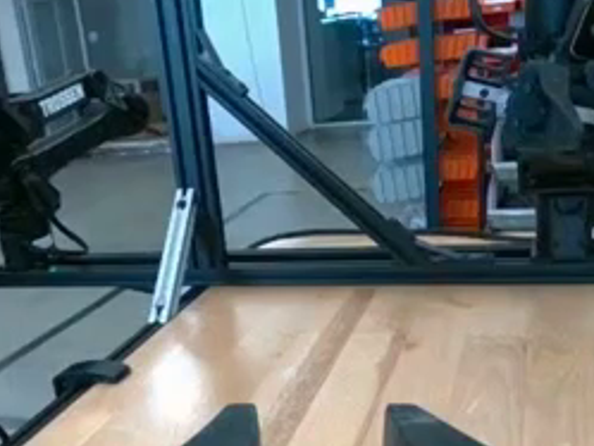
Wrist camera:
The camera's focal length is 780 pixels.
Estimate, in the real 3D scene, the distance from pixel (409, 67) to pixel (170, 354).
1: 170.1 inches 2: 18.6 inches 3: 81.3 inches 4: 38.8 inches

3

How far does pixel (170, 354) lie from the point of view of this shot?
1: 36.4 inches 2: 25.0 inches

2

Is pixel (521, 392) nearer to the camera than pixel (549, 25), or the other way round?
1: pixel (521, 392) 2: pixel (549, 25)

1

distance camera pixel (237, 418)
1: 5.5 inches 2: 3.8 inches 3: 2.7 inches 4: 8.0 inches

2

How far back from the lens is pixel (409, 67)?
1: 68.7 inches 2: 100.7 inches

2

